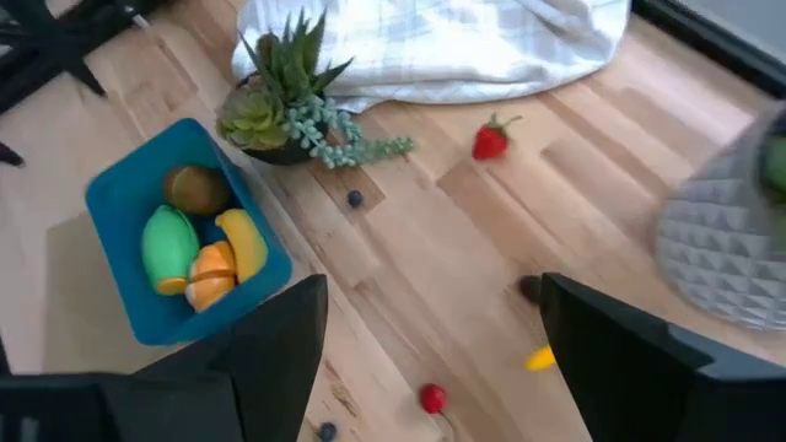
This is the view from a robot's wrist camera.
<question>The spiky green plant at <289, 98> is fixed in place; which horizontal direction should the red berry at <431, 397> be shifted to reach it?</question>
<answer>Left</answer>
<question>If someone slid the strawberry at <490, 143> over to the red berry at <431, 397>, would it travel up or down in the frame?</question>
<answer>Down</answer>
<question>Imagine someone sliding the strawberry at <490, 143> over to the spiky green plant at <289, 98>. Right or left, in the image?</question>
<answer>Left</answer>
